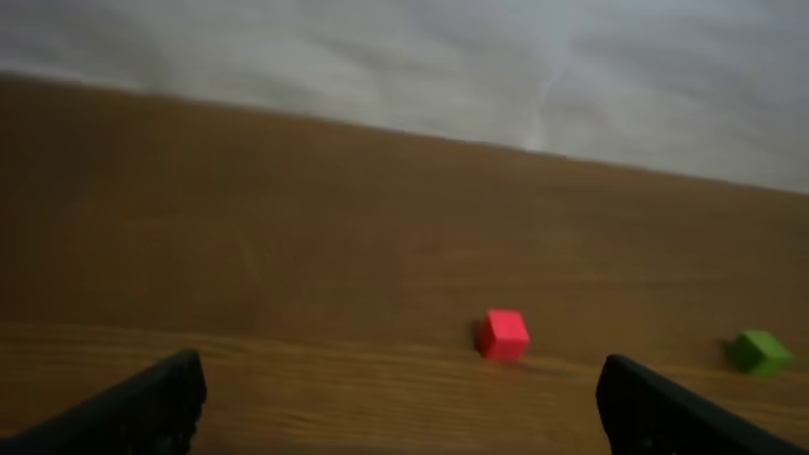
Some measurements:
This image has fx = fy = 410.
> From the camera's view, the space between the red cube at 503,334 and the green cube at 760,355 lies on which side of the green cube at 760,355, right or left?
left
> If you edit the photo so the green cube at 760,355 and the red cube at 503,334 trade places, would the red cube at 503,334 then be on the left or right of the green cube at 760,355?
right
